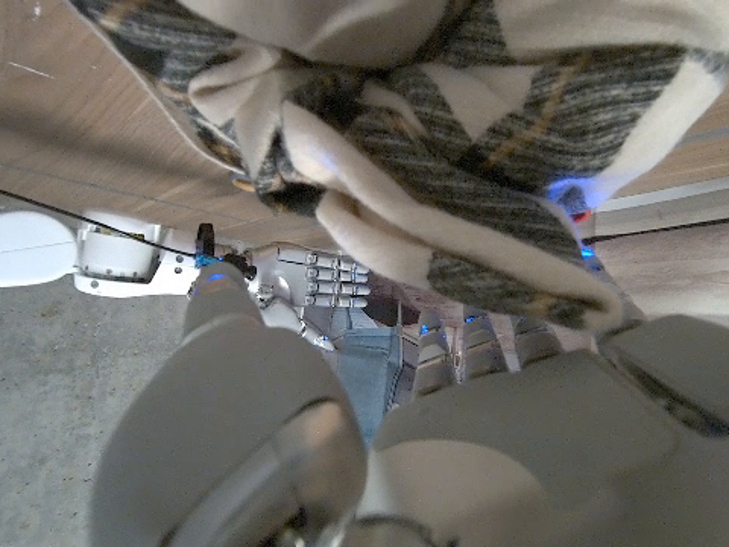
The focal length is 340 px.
Is point (714, 251) nearer the camera than point (58, 46), or is it the reverse?
[A] point (714, 251)
[B] point (58, 46)
[B] point (58, 46)
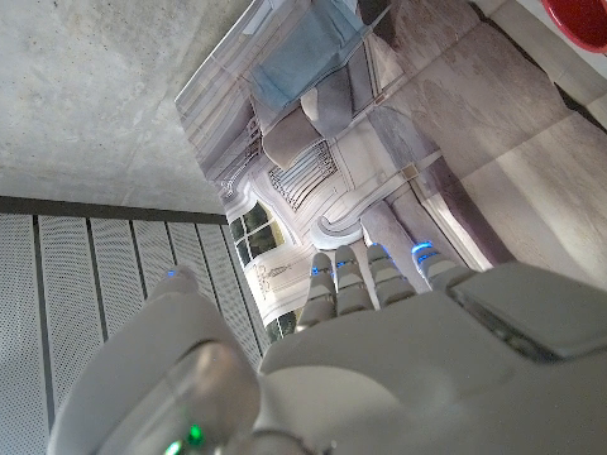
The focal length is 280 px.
Is point (316, 185) nearer the camera than point (267, 139), or is it the reverse?
[A] point (316, 185)
[B] point (267, 139)
[A] point (316, 185)
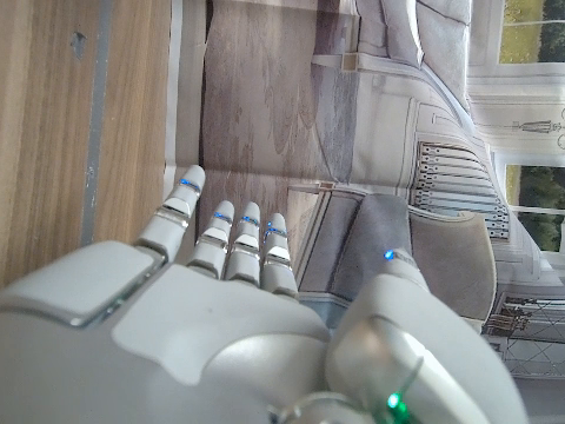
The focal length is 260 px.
Is point (512, 103) nearer the camera than point (47, 110), or is it the reverse?
[A] point (512, 103)
[B] point (47, 110)
[B] point (47, 110)
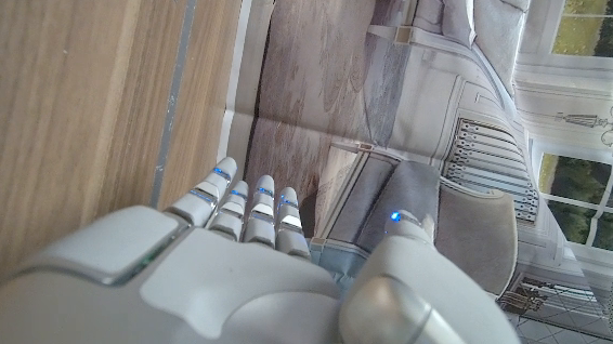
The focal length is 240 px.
Is point (66, 106) nearer the camera than point (570, 148), or is it the reverse?
[A] point (66, 106)
[B] point (570, 148)
[A] point (66, 106)
